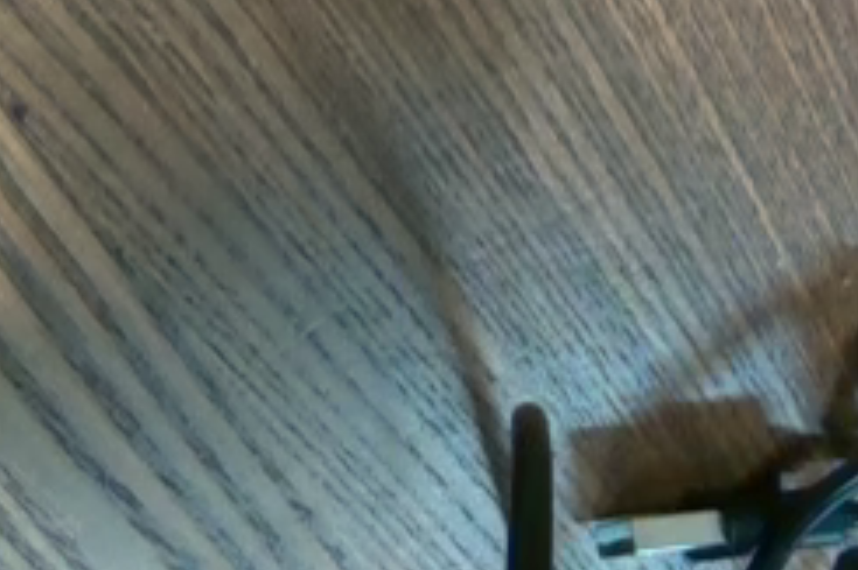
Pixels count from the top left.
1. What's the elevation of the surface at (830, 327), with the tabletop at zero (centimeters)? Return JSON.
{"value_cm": 0.0}
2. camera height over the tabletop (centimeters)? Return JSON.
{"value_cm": 11.0}
